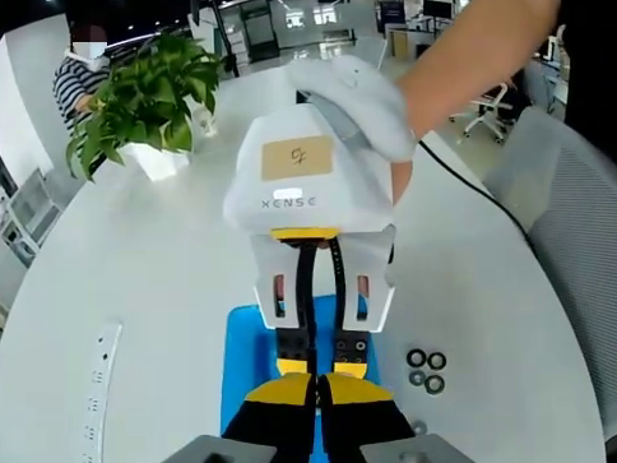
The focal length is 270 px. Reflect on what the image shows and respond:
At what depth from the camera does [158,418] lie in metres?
0.200

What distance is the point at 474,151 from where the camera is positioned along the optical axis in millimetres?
1786

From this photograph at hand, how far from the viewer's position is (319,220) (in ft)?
0.307

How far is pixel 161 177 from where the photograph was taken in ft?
1.917

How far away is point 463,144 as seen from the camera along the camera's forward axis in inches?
73.68

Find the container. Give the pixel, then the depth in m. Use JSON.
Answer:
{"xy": [241, 342], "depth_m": 0.221}

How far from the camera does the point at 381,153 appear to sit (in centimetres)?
9.9

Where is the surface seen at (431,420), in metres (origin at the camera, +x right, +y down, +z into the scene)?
(0.105, 0.159, 0.170)

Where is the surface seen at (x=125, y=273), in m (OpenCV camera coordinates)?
(-0.306, 0.064, 0.370)

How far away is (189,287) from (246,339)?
0.460ft

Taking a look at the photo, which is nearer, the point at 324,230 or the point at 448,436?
the point at 324,230

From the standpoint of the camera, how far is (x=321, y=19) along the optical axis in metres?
4.379

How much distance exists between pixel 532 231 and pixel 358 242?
0.332 meters

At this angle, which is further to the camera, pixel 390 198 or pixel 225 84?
pixel 225 84

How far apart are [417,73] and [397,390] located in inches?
10.39

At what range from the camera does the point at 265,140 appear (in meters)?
0.096

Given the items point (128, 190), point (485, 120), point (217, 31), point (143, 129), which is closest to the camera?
point (143, 129)

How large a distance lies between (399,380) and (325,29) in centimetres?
622.9
